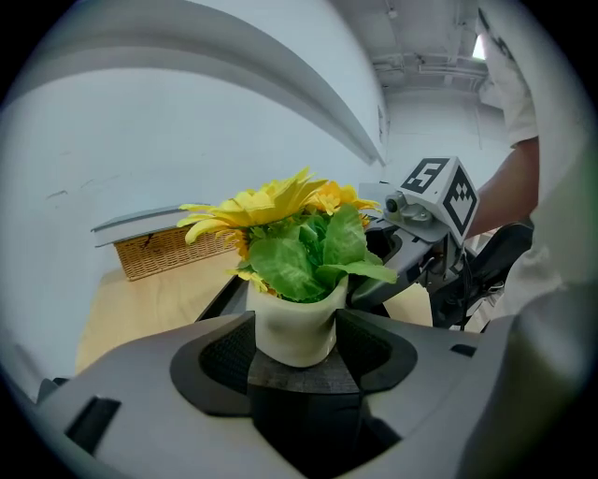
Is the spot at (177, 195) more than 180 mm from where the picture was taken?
yes

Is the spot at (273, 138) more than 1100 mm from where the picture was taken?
no

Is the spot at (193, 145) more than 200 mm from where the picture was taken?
yes

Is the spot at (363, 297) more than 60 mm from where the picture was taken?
yes

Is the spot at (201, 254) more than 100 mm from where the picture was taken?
yes

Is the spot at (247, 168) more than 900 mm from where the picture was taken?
no

